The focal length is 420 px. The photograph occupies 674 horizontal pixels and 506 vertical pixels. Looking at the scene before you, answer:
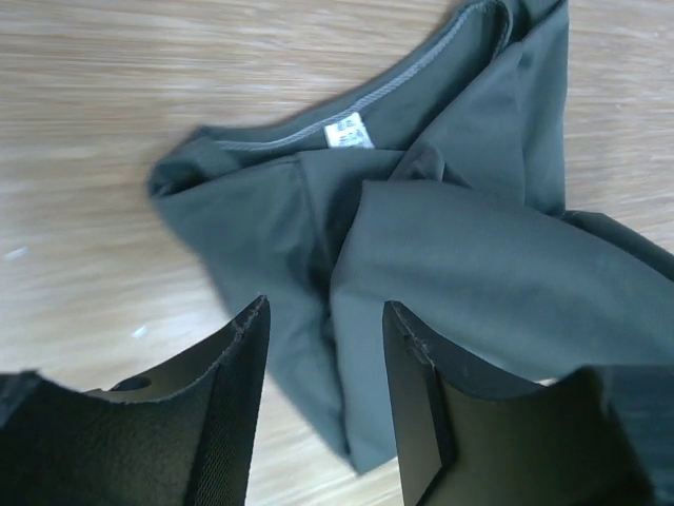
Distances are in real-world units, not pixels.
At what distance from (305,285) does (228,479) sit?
0.436 ft

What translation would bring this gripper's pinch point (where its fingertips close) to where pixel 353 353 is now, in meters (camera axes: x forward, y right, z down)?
(0.063, 0.011, 0.032)

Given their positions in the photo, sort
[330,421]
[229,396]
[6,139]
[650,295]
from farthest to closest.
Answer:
[330,421], [650,295], [6,139], [229,396]

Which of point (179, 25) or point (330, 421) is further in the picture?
point (330, 421)

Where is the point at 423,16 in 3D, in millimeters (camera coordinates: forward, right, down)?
(217, 45, -126)

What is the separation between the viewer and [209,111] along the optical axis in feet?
0.605

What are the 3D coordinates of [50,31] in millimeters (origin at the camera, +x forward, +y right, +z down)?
(154, -108, -84)

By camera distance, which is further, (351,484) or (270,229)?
(351,484)

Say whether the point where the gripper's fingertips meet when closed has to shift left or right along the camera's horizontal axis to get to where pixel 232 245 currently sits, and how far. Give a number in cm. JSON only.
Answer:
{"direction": "left", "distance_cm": 4.5}

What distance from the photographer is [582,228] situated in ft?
0.878

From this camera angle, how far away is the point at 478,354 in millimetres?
194

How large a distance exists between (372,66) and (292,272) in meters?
0.113

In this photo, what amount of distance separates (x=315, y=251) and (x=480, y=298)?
8.3cm

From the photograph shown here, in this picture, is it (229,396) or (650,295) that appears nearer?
(229,396)

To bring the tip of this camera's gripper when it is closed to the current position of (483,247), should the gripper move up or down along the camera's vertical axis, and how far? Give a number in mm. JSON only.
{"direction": "up", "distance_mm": 22}

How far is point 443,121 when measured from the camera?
0.737ft

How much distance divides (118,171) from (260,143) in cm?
6.3

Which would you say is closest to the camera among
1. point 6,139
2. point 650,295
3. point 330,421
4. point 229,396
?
point 229,396

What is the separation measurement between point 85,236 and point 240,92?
0.093 meters

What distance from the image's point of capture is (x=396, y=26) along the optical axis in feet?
0.696

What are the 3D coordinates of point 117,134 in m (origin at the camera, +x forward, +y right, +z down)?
(0.172, -0.092, -0.051)

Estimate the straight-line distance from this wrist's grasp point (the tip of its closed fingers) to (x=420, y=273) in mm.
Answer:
57

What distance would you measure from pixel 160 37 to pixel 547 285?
0.201 m

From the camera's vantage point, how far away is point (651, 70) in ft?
1.002

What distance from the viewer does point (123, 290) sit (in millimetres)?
188

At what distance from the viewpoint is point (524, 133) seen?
0.261m

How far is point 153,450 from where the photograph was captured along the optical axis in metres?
0.054
